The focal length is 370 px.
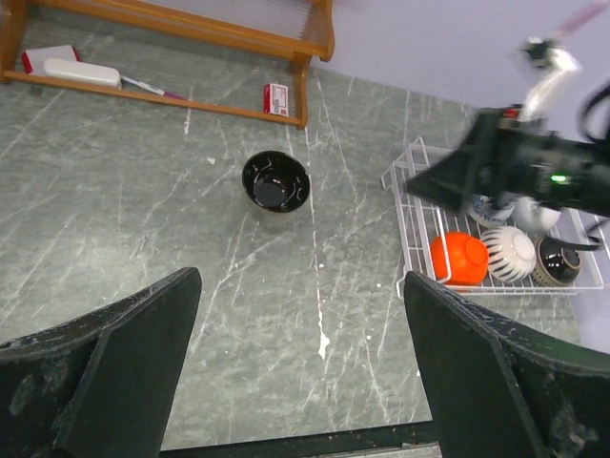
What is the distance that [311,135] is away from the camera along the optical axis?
739 mm

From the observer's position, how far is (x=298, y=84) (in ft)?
2.462

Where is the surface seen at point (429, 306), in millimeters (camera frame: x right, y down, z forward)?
(40, 24, 119)

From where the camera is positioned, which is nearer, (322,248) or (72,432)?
(72,432)

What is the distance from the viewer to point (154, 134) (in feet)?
2.047

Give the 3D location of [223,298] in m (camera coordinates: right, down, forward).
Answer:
(-0.121, 0.101, 0.563)

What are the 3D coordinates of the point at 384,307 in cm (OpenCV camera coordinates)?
(14.1, 13.3, 65.1)

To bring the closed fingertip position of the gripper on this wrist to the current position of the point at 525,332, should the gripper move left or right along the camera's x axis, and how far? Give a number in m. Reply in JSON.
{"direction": "right", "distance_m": 0.050}

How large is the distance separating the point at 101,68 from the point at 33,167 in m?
0.190

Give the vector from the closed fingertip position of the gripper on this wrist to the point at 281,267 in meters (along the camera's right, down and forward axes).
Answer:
(-0.038, 0.040, 0.464)

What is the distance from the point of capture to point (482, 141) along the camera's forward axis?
330mm

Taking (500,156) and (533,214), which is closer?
(500,156)

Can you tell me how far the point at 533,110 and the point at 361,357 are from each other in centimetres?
43.2

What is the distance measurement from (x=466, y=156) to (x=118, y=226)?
476mm

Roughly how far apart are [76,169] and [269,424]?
1.541ft

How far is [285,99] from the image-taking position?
2.359 feet

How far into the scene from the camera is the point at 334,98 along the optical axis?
0.797 meters

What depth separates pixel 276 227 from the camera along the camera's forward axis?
63.7cm

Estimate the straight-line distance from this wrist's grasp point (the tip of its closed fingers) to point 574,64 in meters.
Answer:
0.316

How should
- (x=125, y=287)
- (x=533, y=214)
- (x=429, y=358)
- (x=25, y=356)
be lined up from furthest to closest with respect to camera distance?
(x=533, y=214)
(x=125, y=287)
(x=429, y=358)
(x=25, y=356)

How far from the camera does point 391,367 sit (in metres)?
0.614

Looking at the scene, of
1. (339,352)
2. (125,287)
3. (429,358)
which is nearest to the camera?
(429,358)

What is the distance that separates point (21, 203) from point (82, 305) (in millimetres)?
171

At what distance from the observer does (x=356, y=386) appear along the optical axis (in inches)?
22.93

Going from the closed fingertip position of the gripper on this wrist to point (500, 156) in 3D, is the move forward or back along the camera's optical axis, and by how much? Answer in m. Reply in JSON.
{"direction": "forward", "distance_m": 0.187}

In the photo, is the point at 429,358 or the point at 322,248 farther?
the point at 322,248

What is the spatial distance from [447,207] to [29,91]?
25.19 inches
